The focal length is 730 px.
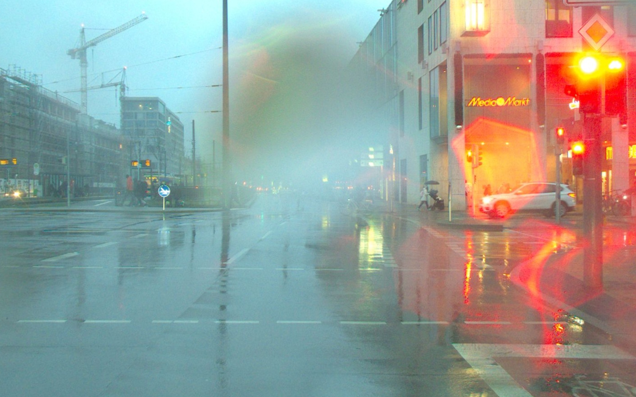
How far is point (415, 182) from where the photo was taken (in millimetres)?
56424

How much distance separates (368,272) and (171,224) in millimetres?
21540

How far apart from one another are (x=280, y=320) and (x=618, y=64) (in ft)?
141

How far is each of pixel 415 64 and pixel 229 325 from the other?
5000 centimetres

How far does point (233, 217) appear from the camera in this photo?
47.4 meters

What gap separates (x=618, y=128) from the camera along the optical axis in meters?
45.3

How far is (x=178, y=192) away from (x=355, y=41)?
22.4m

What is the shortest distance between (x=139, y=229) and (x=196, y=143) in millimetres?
5327

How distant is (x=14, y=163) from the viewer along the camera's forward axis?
63.7 m

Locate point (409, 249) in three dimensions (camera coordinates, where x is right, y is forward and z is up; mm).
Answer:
(7077, 56733, -3777)

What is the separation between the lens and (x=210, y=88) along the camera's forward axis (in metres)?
39.3

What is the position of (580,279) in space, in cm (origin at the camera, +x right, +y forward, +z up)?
(411, 1144, -120)

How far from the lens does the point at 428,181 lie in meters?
47.1

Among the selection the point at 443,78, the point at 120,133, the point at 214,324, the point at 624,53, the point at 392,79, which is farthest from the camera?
the point at 392,79

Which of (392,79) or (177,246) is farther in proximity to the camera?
(392,79)

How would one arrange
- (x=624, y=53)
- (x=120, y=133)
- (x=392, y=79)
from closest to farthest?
(x=120, y=133), (x=624, y=53), (x=392, y=79)

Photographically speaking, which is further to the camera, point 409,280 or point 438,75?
point 409,280

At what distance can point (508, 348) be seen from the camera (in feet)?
22.8

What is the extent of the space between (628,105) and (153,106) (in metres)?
28.9

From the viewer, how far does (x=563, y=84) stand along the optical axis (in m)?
11.0

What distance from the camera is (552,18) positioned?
10856 mm

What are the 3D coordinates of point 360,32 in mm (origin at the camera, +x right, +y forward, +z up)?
(3227, 55677, 12122)

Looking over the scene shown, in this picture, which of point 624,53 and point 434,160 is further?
point 434,160
